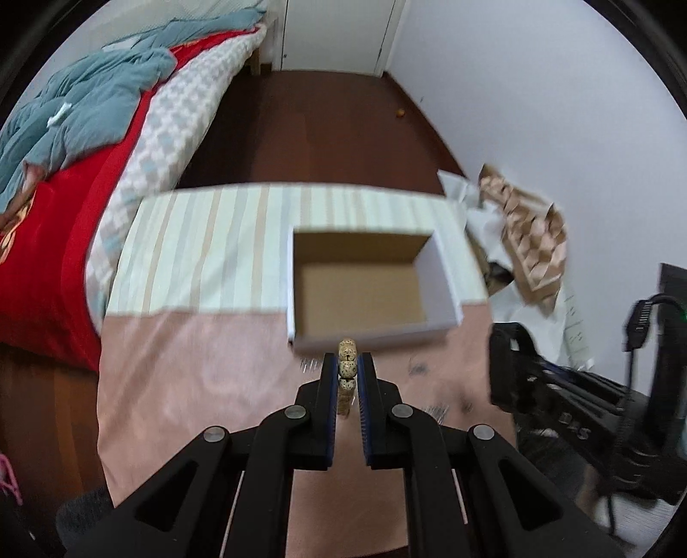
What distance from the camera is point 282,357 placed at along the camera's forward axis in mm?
289

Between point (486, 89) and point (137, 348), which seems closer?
point (137, 348)

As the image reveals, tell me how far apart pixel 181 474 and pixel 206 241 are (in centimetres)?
34.3

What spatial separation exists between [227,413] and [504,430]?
370 mm

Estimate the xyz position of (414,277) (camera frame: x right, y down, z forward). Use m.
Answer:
(0.097, -0.019, 0.360)

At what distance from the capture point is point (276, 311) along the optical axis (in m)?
0.310

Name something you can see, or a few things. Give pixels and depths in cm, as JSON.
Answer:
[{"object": "open box", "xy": [447, 286], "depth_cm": 29.2}]

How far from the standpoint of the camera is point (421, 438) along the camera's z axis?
0.063m

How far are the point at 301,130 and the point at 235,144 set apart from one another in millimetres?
346

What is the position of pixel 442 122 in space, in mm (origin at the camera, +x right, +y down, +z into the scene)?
(550, -958, 1204)

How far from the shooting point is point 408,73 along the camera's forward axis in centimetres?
137.9

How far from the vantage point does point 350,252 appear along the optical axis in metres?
0.329

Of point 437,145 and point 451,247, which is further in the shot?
point 437,145

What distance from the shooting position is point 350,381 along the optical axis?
12.4 centimetres

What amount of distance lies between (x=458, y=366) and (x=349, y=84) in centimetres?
208.7

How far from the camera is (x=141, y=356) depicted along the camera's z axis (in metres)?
0.247

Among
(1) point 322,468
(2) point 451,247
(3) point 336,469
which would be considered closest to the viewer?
(1) point 322,468

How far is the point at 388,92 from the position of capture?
5.230 feet
